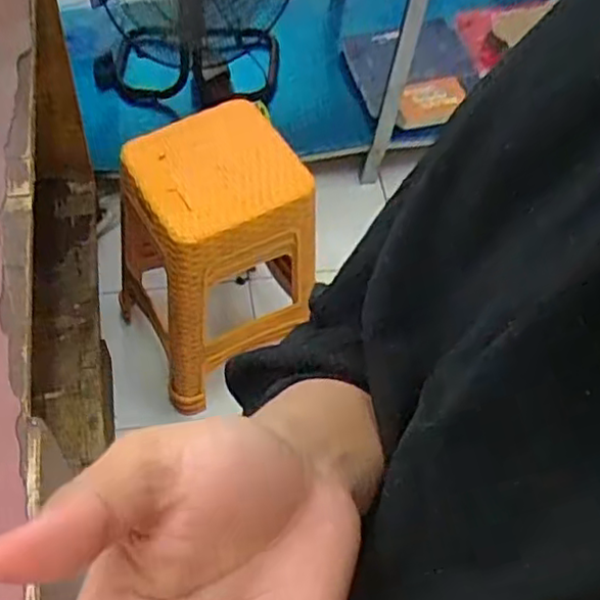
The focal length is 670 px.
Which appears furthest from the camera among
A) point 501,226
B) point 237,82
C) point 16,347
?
point 237,82

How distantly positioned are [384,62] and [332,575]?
1.93m

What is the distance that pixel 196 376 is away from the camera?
1.47 metres

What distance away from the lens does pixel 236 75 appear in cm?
198.5

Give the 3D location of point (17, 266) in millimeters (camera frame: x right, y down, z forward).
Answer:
(-333, -41, 776)

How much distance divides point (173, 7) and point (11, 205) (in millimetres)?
1191

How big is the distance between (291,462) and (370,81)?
199.3 cm

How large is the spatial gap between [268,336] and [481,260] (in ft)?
4.01

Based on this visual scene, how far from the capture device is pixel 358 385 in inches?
12.73

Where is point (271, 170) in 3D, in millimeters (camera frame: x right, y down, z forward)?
(-61, -219, 1290)

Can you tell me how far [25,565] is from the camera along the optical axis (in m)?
0.13

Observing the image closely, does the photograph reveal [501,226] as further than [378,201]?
No

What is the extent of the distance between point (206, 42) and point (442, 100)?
644 millimetres

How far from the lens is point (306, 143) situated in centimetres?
227.5

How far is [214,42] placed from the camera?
2.00 m

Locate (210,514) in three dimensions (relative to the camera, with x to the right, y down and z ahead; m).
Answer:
(-0.024, 0.059, 0.179)

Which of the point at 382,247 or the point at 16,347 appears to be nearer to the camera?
the point at 382,247

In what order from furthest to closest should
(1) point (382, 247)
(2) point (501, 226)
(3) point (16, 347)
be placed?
(3) point (16, 347), (1) point (382, 247), (2) point (501, 226)

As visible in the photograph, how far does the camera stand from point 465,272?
0.937ft

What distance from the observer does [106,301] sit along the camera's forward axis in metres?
1.73

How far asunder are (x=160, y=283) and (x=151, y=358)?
191 millimetres

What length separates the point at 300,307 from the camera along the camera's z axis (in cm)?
150.1

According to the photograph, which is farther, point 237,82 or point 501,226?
point 237,82
